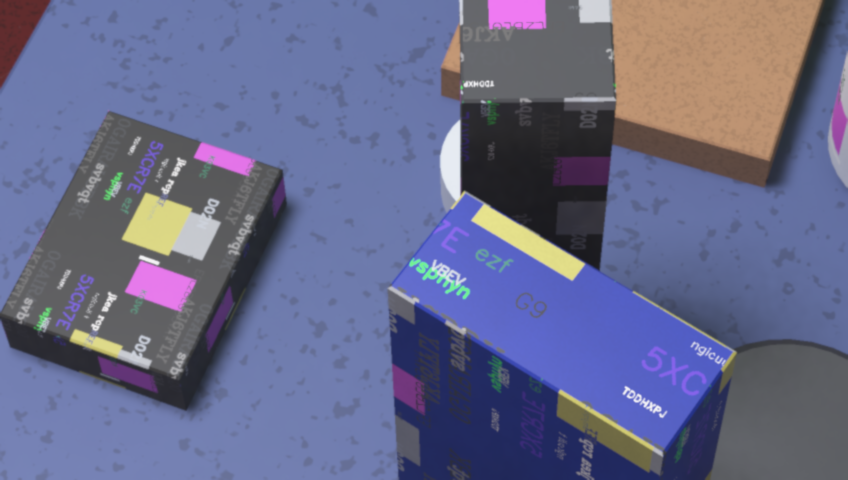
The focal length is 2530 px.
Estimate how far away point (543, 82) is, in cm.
71.8
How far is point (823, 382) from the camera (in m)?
0.842
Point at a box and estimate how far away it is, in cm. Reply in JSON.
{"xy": [145, 260], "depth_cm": 87.8}
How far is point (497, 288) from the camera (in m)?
0.704
